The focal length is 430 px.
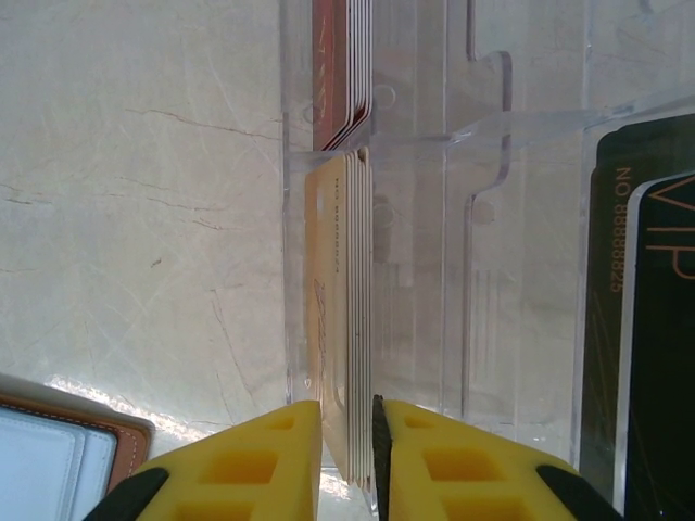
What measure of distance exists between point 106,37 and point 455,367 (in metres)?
0.178

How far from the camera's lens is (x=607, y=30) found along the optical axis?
153 millimetres

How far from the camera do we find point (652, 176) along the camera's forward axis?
7.9 cm

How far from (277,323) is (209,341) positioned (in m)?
0.027

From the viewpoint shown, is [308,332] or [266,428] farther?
[308,332]

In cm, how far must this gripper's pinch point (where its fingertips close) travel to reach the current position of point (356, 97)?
7.5

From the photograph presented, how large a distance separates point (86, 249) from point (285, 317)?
0.080 meters

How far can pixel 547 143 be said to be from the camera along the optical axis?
0.156 meters

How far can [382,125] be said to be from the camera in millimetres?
155

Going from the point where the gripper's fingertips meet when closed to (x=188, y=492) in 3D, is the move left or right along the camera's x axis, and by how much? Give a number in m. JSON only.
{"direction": "left", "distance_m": 0.022}

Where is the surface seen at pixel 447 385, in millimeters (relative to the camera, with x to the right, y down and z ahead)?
(41, 48, 164)

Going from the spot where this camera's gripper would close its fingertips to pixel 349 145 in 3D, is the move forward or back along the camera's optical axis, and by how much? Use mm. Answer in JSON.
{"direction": "forward", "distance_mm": 28}

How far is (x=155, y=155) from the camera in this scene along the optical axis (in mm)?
158

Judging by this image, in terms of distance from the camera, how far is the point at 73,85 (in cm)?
15.6

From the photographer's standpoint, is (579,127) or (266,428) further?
(579,127)

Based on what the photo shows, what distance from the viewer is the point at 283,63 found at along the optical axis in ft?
0.505

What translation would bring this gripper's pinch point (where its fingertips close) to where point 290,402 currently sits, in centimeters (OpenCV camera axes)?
(-2.2, 1.9, 7.2)

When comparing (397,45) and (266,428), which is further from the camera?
(397,45)

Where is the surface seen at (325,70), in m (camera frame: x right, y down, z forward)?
(-0.006, -0.065, 0.144)

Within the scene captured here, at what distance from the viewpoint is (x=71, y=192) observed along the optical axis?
15.9cm

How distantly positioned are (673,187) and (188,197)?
0.144m

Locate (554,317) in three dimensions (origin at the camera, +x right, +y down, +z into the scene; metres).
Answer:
(0.081, 0.021, 0.162)

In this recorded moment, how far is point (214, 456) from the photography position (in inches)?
2.66

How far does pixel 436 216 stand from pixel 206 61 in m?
0.101

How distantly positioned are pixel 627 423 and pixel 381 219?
98 mm
